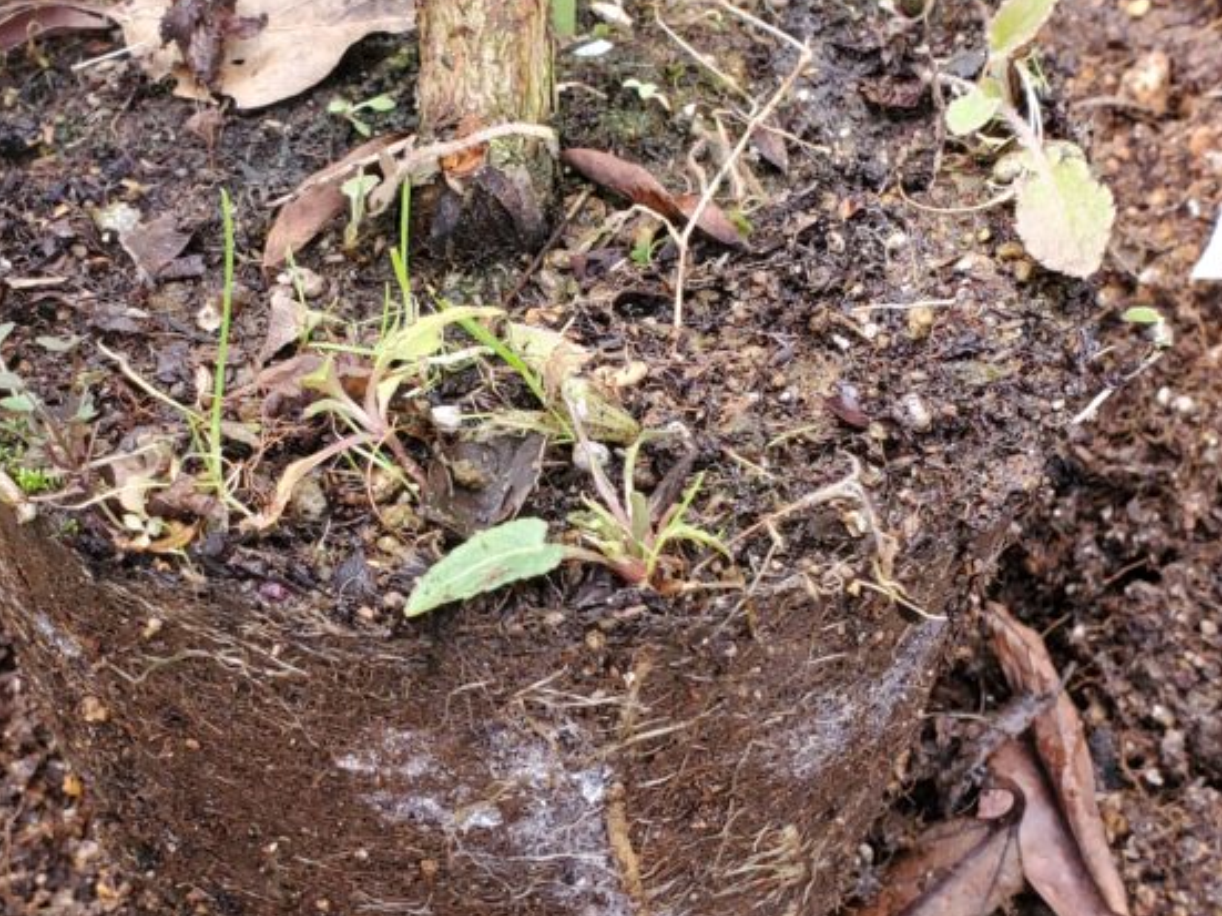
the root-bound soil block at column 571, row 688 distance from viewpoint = 48 cm
